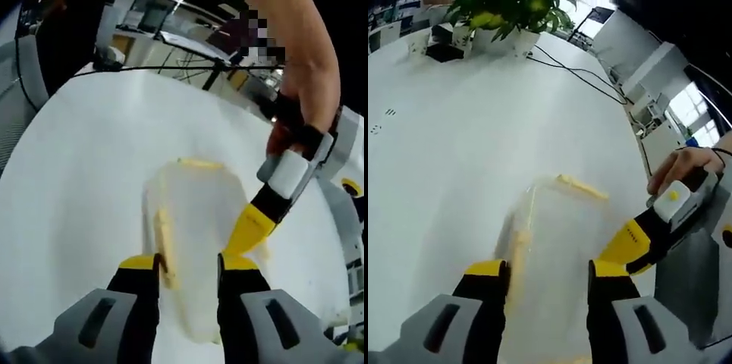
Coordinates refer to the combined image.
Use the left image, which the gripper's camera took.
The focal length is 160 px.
> From the camera, how far is pixel x=127, y=99, in cm? Answer in JSON.
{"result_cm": 31.4}
> Could you estimate how far pixel x=155, y=132 is from the camera, in cm? Answer in JSON.
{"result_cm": 28.6}
> Which object, pixel x=97, y=197 or pixel x=259, y=144, has more distance to the camera? Answer in JSON.
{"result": "pixel x=259, y=144"}
> Which sits further from the lens, pixel x=58, y=119 or pixel x=113, y=226? Answer in JSON.
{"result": "pixel x=58, y=119"}
> Report the depth value at pixel x=104, y=249. Give it in cm. Answer in JSON.
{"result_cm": 14.9}
